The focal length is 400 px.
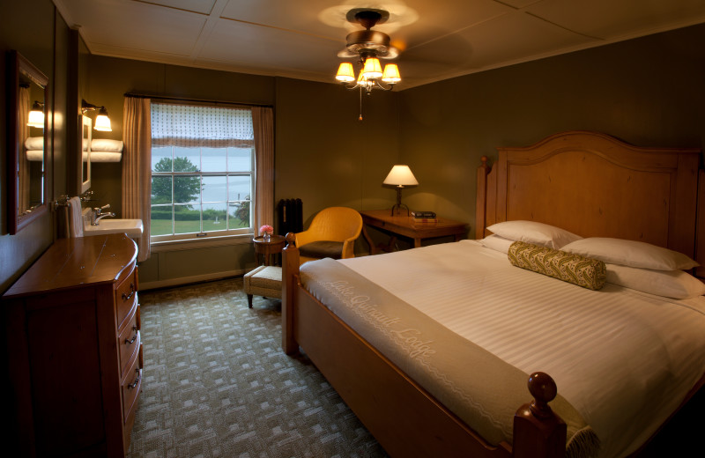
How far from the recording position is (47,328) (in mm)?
1670

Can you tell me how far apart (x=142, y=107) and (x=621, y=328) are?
426 cm

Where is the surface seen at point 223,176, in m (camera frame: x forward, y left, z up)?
(4.59, 1.47, 0.60)

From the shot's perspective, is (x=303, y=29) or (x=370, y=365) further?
(x=303, y=29)

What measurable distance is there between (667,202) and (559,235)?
703 mm

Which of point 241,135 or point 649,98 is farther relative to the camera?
point 241,135

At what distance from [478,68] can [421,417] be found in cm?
364

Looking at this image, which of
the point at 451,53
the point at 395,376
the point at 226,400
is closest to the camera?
the point at 395,376

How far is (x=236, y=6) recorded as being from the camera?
2.56m

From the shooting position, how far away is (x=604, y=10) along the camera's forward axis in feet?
8.20

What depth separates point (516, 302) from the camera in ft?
7.28

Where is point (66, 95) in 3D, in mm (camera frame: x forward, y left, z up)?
(2908, 2062, 962)

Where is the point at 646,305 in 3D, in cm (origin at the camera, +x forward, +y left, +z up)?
(223, -162, -42)

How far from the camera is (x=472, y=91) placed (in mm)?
4266

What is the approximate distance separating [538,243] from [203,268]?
3.45 metres

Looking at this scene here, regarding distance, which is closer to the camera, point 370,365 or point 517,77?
point 370,365

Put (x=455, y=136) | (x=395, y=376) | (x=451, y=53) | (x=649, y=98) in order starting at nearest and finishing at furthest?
(x=395, y=376), (x=649, y=98), (x=451, y=53), (x=455, y=136)

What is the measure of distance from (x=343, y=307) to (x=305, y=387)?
70 cm

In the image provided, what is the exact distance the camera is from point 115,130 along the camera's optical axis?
12.9 feet

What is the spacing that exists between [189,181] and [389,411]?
355 cm

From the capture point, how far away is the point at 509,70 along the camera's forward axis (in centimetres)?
386

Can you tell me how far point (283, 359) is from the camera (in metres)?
2.88

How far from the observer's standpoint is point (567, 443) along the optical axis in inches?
45.9
